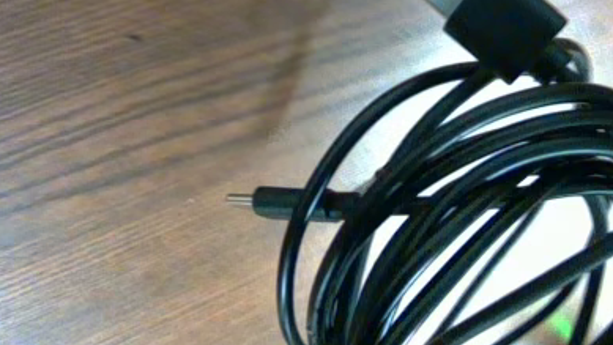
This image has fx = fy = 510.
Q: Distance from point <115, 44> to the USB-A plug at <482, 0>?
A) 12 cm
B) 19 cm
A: A
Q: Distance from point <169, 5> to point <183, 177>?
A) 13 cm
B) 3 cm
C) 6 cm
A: C
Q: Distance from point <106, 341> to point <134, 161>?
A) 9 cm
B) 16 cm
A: A
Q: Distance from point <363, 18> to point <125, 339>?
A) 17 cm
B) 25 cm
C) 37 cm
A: A
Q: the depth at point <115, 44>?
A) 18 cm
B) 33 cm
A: A
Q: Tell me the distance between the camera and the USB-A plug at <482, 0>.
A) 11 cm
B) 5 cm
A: A
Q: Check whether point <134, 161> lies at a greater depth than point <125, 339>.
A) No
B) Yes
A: A
